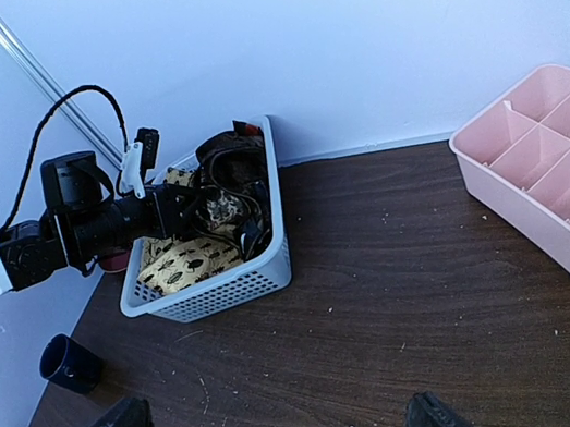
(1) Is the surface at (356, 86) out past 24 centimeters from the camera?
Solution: yep
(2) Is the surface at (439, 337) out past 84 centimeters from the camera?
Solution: nope
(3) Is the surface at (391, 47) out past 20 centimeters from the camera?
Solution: yep
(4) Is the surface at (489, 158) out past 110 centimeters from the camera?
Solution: nope
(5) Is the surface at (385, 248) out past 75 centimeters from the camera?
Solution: nope
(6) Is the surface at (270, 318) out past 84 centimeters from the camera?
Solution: nope
